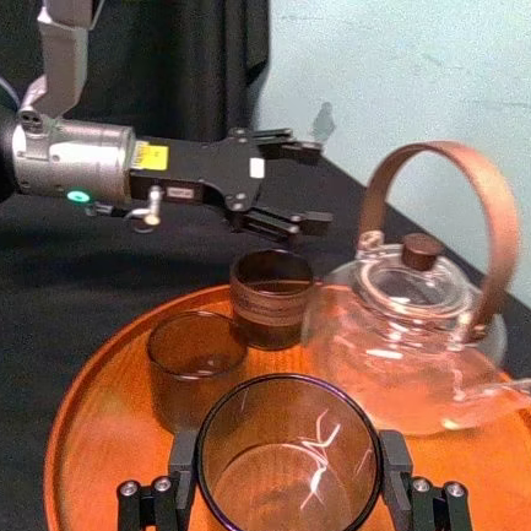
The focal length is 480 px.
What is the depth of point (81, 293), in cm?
45.2
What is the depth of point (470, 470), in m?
0.315
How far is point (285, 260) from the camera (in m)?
0.417
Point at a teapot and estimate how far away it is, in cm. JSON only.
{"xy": [397, 330], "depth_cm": 30.6}
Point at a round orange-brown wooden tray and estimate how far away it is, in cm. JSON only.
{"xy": [109, 440], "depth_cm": 31.5}
